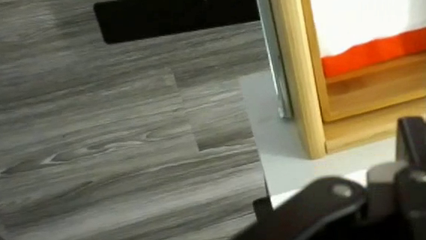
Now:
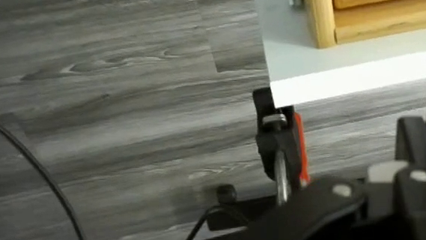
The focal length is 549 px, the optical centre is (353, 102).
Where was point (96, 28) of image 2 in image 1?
[78, 117]
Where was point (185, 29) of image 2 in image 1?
[166, 112]
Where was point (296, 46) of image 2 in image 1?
[290, 158]
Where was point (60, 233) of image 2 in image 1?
out of view
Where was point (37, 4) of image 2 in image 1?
[18, 99]
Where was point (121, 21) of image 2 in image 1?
[102, 109]
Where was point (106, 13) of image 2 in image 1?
[87, 102]
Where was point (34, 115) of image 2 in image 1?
[14, 207]
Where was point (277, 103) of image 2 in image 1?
hidden
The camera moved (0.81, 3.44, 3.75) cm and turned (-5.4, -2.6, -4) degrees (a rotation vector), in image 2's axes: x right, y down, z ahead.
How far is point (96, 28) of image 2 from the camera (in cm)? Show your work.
In image 1: (78, 117)
Lens distortion: small
Corrected for the turn = (78, 117) rotated by (5.4, 2.6, 4) degrees = (109, 47)
Shift in y = 47 - 28 = 19 px
Pixels from centre = 47 - 102 = -55 px
Depth = (focal length * move down - pixels from centre * move ahead) / shift = (549 * 3.44 - (-55) * 3.75) / 19 = (1888.56 - (-206.25)) / 19 = 2094.81 / 19 = 110.3 cm
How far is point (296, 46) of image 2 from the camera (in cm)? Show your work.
In image 1: (290, 158)
Lens distortion: small
Corrected for the turn = (290, 158) rotated by (5.4, 2.6, 4) degrees = (313, 102)
Shift in y = 102 - 46 = 56 px
Pixels from centre = 102 - 102 = 0 px
Depth = (focal length * move down - pixels from centre * move ahead) / shift = (549 * 3.44 - 0 * 3.75) / 56 = (1888.56 - 0) / 56 = 1888.56 / 56 = 33.7 cm
